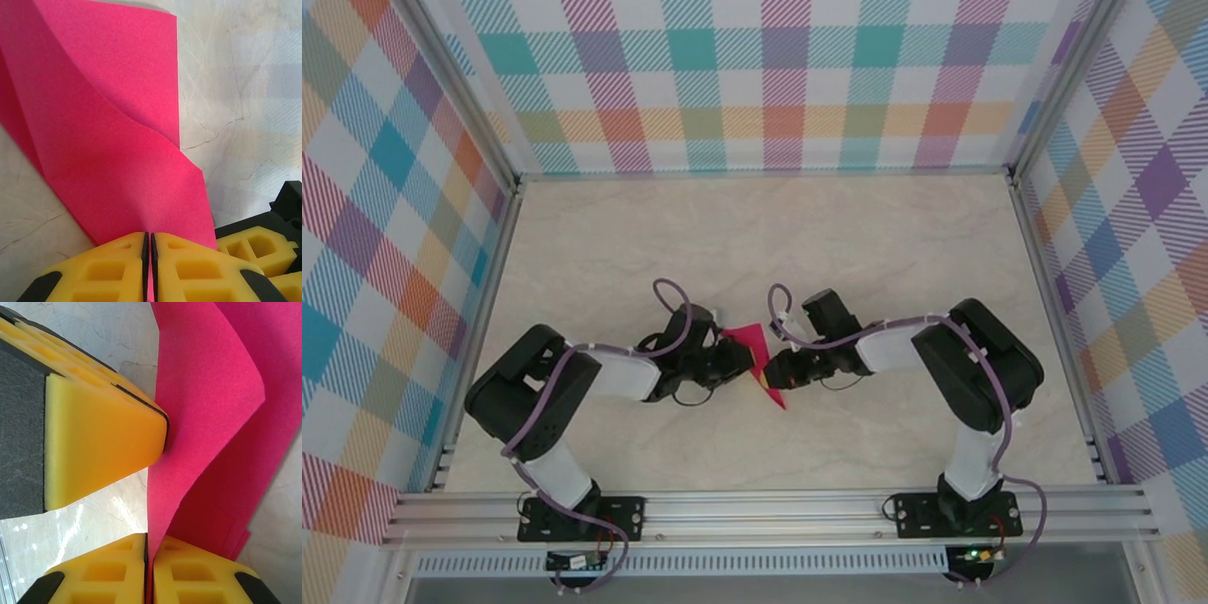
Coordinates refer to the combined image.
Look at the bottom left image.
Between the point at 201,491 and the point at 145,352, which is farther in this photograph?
the point at 145,352

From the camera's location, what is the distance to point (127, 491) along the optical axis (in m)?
0.115

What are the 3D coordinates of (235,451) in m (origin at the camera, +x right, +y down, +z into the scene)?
(0.025, 0.000, 0.074)

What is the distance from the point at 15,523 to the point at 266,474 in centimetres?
23.7

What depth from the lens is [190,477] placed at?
77mm

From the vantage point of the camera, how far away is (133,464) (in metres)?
0.075

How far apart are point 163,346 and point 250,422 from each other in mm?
47

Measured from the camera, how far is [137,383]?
0.111m

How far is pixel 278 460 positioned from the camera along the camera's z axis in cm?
6.8

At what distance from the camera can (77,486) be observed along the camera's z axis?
0.216ft

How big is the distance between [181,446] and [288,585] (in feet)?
0.161

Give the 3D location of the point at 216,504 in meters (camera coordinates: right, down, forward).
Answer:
(0.021, 0.016, 0.078)

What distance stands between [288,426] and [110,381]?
0.054m

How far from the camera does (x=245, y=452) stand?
0.238 ft

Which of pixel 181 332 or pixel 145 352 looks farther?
pixel 145 352

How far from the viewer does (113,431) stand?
66 mm
